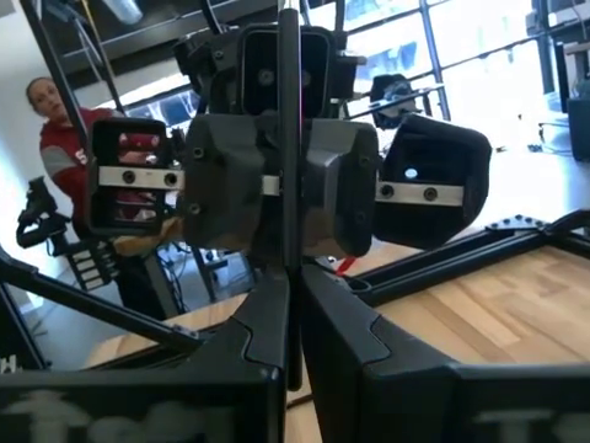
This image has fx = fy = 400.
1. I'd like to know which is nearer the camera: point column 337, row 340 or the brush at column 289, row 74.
point column 337, row 340
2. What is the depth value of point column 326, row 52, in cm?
19.5 centimetres
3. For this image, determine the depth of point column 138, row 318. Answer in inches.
19.9 inches
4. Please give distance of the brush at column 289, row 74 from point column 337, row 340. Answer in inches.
2.6 inches
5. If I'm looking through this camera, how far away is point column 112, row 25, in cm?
359.6 centimetres
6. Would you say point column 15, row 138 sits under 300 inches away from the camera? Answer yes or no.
yes
